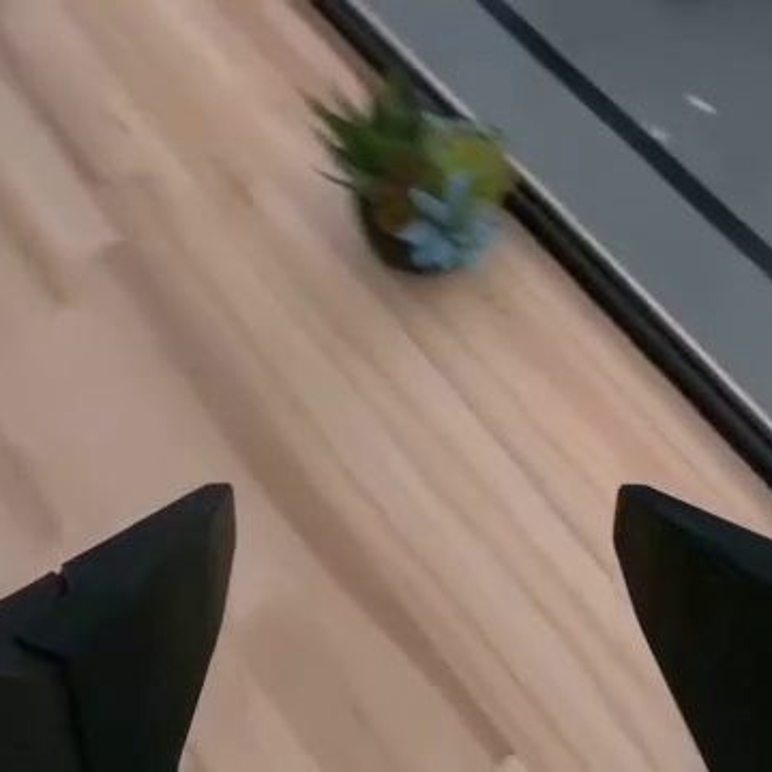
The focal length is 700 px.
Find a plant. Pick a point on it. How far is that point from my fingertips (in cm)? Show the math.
Where the fingertips would meet: at (434, 513), depth ≈ 10.9 cm
Plant: at (423, 164), depth ≈ 42.6 cm
Ahead = object depth - fingertip depth = 42.6 - 10.9 = 31.7 cm
Right of the fingertips ≈ 2.4 cm
Down from the fingertips ≈ -15.9 cm
Straight-line distance = sqrt(ahead^2 + right^2 + down^2) = sqrt(31.7^2 + 2.4^2 + (-15.9)^2) = 35.5 cm
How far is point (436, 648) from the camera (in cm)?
41.4
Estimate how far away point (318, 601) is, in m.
0.417
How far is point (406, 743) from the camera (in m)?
0.392
